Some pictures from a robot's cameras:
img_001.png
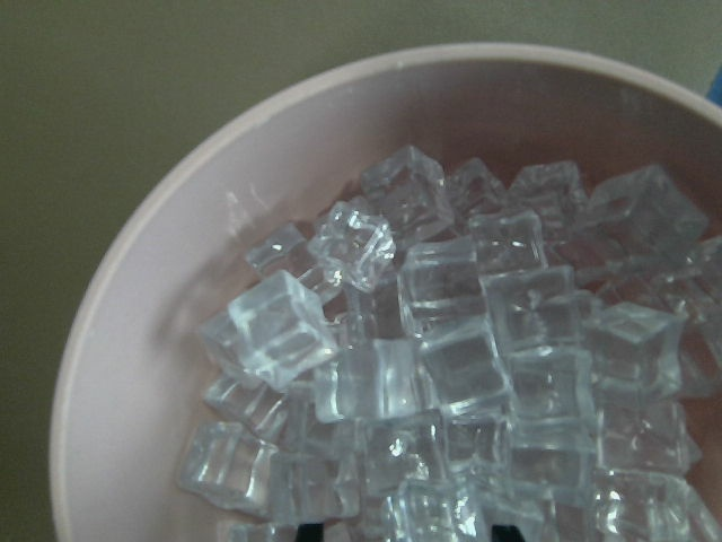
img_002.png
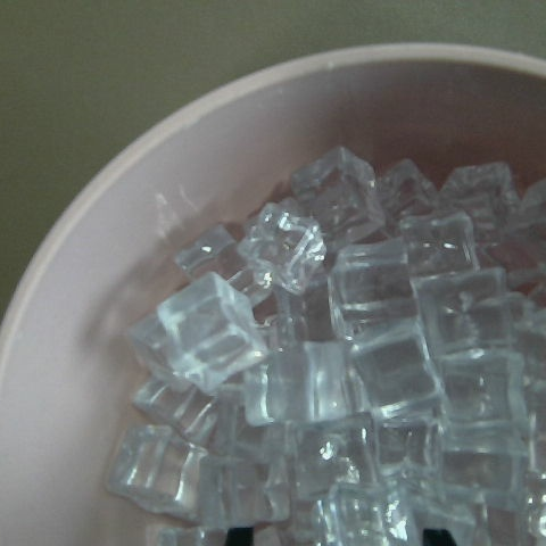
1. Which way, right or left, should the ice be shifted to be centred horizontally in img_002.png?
right
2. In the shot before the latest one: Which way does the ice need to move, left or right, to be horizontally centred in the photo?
right
